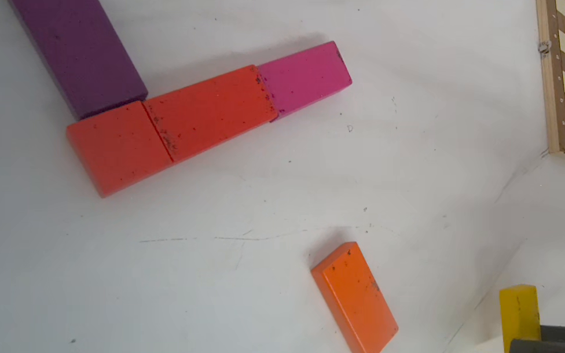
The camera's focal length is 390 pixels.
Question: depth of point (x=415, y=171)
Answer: The depth is 27.9cm.

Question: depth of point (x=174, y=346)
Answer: The depth is 19.9cm.

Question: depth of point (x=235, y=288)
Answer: The depth is 21.3cm.

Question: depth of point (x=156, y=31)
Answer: The depth is 21.7cm.

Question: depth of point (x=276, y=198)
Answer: The depth is 23.0cm.

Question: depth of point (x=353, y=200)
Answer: The depth is 25.2cm.

